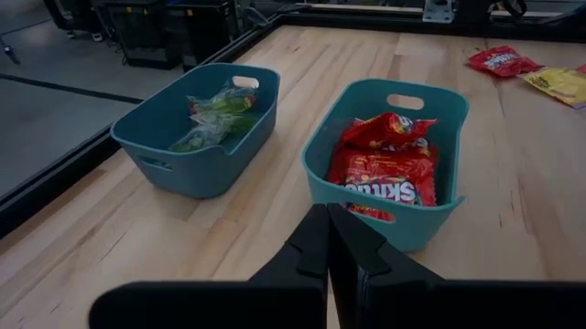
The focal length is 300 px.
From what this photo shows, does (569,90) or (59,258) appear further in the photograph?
(569,90)

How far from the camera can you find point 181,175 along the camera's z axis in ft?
0.751

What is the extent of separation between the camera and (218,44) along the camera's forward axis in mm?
2340

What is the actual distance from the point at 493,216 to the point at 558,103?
225 mm

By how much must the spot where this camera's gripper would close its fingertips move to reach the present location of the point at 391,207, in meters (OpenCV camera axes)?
(0.046, 0.005, 0.064)

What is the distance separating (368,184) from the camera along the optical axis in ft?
0.717

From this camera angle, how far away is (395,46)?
0.513 m

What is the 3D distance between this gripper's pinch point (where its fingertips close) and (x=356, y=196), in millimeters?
75

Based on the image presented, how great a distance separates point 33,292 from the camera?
0.199 m

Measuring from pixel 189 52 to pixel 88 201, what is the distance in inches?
100.81

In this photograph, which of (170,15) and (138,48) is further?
(138,48)

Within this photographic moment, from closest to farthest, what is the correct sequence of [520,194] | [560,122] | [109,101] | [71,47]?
1. [520,194]
2. [560,122]
3. [109,101]
4. [71,47]

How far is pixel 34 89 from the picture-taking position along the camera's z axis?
2.463m

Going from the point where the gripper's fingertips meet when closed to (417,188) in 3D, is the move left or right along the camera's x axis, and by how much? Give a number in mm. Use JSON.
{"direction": "right", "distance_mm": 76}

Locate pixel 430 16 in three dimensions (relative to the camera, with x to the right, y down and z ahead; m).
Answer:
(0.259, -0.288, 0.562)

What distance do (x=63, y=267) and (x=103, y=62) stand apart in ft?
10.845

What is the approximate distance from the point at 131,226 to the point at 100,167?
0.101m

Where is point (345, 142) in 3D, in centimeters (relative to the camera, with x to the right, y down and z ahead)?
(4.2, -2.1, 24.5)

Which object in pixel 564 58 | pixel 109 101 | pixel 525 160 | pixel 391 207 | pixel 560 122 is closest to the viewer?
pixel 391 207

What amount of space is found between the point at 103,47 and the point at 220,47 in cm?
174.4

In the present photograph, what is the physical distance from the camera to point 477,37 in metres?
0.524

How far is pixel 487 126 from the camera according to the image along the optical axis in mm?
320

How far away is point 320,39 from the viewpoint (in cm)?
55.8

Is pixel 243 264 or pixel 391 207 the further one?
pixel 243 264

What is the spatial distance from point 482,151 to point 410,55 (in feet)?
0.835

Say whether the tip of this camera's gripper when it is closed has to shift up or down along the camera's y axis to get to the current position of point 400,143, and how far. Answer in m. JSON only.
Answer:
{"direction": "up", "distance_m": 0.038}

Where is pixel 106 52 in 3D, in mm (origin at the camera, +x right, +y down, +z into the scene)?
(-1965, -1204, 3067)
